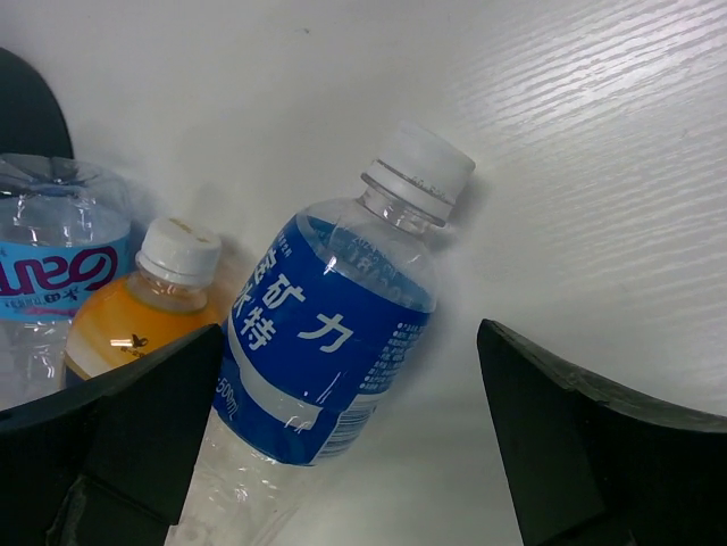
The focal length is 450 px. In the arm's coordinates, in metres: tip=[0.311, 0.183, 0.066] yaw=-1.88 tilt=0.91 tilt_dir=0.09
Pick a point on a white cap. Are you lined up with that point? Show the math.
White cap: pixel (423, 171)
Spot straight below the gripper: (349, 334)
Gap right in the picture: about 0.024 m
Gap up in the picture: about 0.053 m
Picture right, in the arm's axes = (cos(yaw), sin(yaw)) = (cos(-1.88), sin(-1.88)) = (-0.304, -0.953)
Picture up, in the arm's axes = (-sin(yaw), cos(yaw)) = (0.953, -0.304)
Move = gap right * picture right + gap up * picture up = 0.024 * (-0.304, -0.953) + 0.053 * (0.953, -0.304) = (0.043, -0.039) m
Goal = tip + move = (0.311, 0.183) + (0.043, -0.039) = (0.354, 0.144) m
Distance to move = sqrt(0.043^2 + (-0.039)^2) = 0.058 m
Lined up (within 0.02 m)? 0.058 >= 0.02, so no
